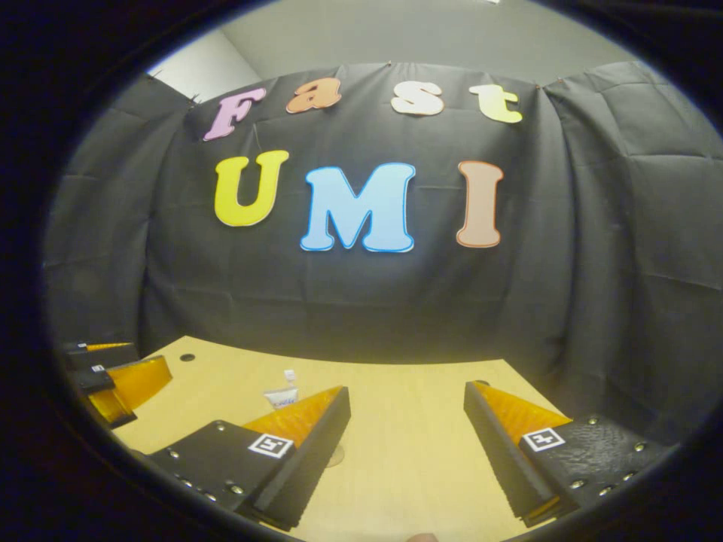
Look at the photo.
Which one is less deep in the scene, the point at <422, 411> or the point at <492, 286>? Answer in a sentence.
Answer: Comparing the point at <422, 411> and the point at <492, 286>, the smaller distance from the camera belongs to the point at <422, 411>.
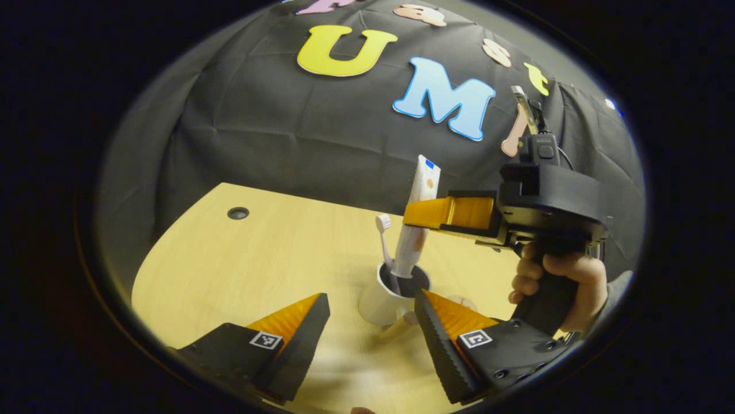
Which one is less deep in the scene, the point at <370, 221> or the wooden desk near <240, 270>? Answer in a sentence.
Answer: Comparing the point at <370, 221> and the wooden desk near <240, 270>, the smaller distance from the camera belongs to the wooden desk near <240, 270>.
